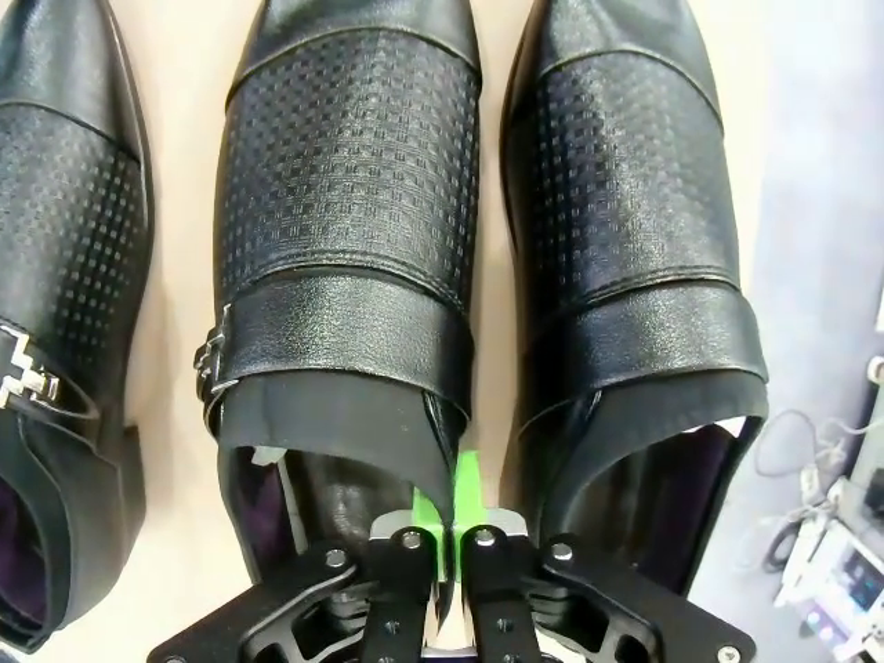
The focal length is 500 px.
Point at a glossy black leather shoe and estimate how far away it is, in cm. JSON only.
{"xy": [336, 358], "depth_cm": 10.5}
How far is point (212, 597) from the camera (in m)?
0.235
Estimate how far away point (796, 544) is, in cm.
153.2
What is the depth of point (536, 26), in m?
0.145
